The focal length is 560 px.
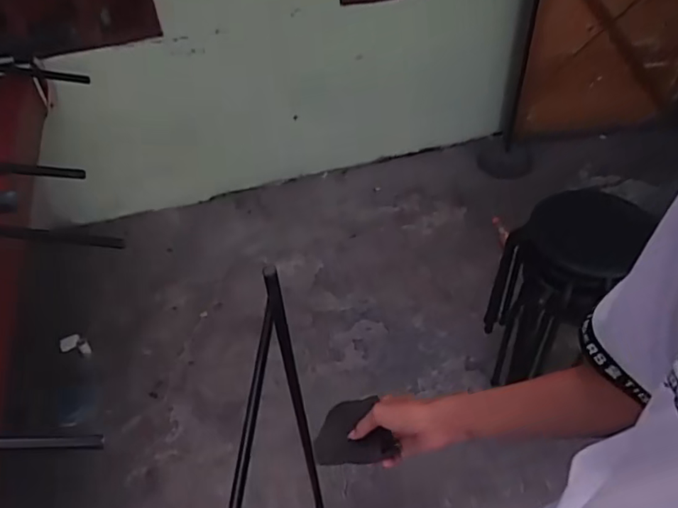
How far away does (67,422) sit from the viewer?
171.1cm

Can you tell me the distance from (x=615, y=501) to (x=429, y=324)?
1.58 metres

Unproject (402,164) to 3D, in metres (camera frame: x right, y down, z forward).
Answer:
(0.321, -0.456, 2.829)

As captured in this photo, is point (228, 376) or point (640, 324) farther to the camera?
point (228, 376)

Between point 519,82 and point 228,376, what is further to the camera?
point 519,82

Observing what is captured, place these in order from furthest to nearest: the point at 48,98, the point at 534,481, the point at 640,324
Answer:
the point at 48,98, the point at 534,481, the point at 640,324

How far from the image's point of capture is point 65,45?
70.89 inches

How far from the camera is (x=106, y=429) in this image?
5.484 feet

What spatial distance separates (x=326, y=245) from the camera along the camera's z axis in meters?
2.32

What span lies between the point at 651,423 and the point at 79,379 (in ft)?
6.02

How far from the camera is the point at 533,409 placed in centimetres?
59.0

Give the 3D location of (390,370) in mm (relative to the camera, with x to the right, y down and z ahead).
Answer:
(173, 387, 1854)

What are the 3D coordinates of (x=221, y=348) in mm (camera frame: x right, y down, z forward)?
(-397, 317, 1877)

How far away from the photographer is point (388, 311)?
2013 millimetres

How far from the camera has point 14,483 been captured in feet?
4.89

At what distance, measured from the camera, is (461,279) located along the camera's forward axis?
7.032ft

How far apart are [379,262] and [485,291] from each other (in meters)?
0.42

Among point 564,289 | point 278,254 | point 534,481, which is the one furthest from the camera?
point 278,254

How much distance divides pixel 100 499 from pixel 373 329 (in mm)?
987

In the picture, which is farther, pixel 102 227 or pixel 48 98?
pixel 102 227

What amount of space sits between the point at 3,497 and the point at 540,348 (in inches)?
58.60

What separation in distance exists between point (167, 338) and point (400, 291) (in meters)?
0.86

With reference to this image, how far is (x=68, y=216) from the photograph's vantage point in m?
2.25
